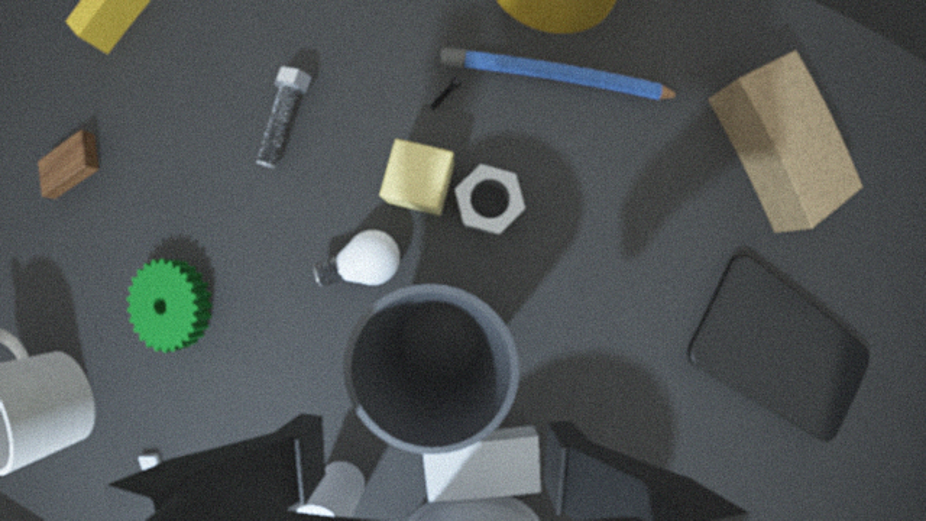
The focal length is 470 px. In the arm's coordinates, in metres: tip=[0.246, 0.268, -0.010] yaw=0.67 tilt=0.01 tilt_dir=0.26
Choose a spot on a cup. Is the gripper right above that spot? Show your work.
Cup: at (431, 369)
Going straight down, the gripper lands at: (440, 411)
Gap right in the picture ≈ -0.006 m
Gap up in the picture ≈ 0.010 m
Picture right, in the arm's axes = (cos(yaw), sin(yaw)) = (cos(0.67), sin(0.67)) = (0.784, 0.621)
Picture up, in the arm's axes = (-sin(yaw), cos(yaw)) = (-0.621, 0.784)
Move = gap right × picture right + gap up × picture up = -0.006 × (0.784, 0.621) + 0.010 × (-0.621, 0.784) = (-0.011, 0.004) m
Target = tip + move = (0.246, 0.268) + (-0.011, 0.004) = (0.235, 0.272) m
Length of the move = √((-0.011)² + 0.004²) = 0.012 m
Lined up (within 0.02 m)? 0.012 < 0.02, so yes
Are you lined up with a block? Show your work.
Block: at (486, 468)
Going straight down, the gripper lands at: (440, 411)
Gap right in the picture ≈ 0.024 m
Gap up in the picture ≈ -0.042 m
Picture right, in the arm's axes = (cos(yaw), sin(yaw)) = (cos(0.67), sin(0.67)) = (0.784, 0.621)
Picture up, in the arm's axes = (-sin(yaw), cos(yaw)) = (-0.621, 0.784)
Move = gap right × picture right + gap up × picture up = 0.024 × (0.784, 0.621) + (-0.042) × (-0.621, 0.784) = (0.045, -0.018) m
Target = tip + move = (0.246, 0.268) + (0.045, -0.018) = (0.291, 0.250) m
Length of the move = √(0.045² + (-0.018)²) = 0.048 m
Lined up (within 0.02 m)? 0.048 ≥ 0.02, so no
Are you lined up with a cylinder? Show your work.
Cylinder: at (336, 491)
Going straight down, the gripper lands at: (440, 411)
Gap right in the picture ≈ -0.054 m
Gap up in the picture ≈ -0.050 m
Picture right, in the arm's axes = (cos(yaw), sin(yaw)) = (cos(0.67), sin(0.67)) = (0.784, 0.621)
Picture up, in the arm's axes = (-sin(yaw), cos(yaw)) = (-0.621, 0.784)
Move = gap right × picture right + gap up × picture up = -0.054 × (0.784, 0.621) + (-0.050) × (-0.621, 0.784) = (-0.011, -0.073) m
Target = tip + move = (0.246, 0.268) + (-0.011, -0.073) = (0.235, 0.195) m
Length of the move = √((-0.011)² + (-0.073)²) = 0.074 m
Lined up (within 0.02 m)? 0.074 ≥ 0.02, so no
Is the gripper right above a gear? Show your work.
Gear: at (180, 300)
Going straight down, the gripper lands at: (440, 411)
Gap right in the picture ≈ -0.152 m
Gap up in the picture ≈ 0.044 m
Picture right, in the arm's axes = (cos(yaw), sin(yaw)) = (cos(0.67), sin(0.67)) = (0.784, 0.621)
Picture up, in the arm's axes = (-sin(yaw), cos(yaw)) = (-0.621, 0.784)
Move = gap right × picture right + gap up × picture up = -0.152 × (0.784, 0.621) + 0.044 × (-0.621, 0.784) = (-0.146, -0.060) m
Target = tip + move = (0.246, 0.268) + (-0.146, -0.060) = (0.100, 0.208) m
Length of the move = √((-0.146)² + (-0.060)²) = 0.158 m
Lined up (within 0.02 m)? 0.158 ≥ 0.02, so no
